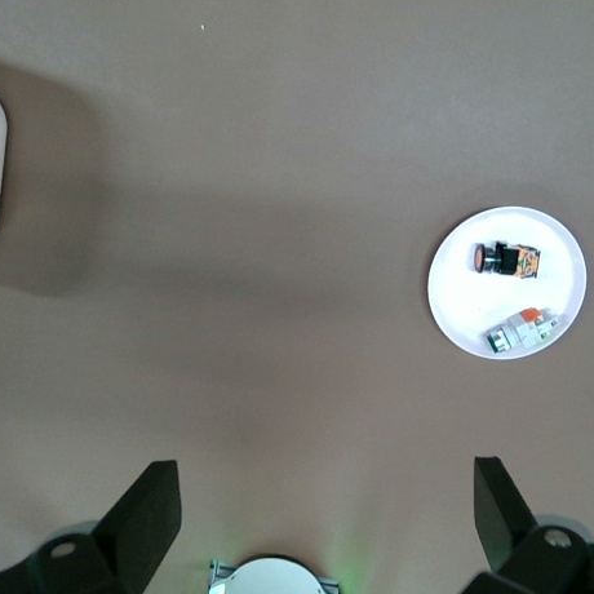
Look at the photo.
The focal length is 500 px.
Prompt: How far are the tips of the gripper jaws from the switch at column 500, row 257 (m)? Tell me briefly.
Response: 0.449 meters away.

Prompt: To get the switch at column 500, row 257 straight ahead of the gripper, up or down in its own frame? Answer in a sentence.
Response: Move the gripper up.

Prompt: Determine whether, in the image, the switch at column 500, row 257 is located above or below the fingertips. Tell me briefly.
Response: The switch at column 500, row 257 appears above the fingertips in the image.

